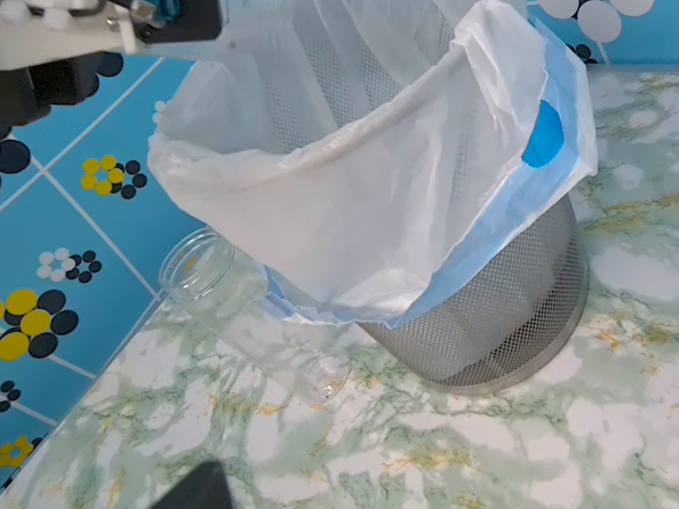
The spot at <40, 163> vs the spot at <513, 379>: is the first one farther from the camera? Return JSON.

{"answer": true}

How much more distant than the spot at <465, 105> is the spot at <623, 255>? In cm, please. Return JSON.

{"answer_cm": 18.0}

Distance from the spot at <513, 379> to the bin at pixel <490, 326>? In cm, please. Return JSON.

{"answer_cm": 6.8}

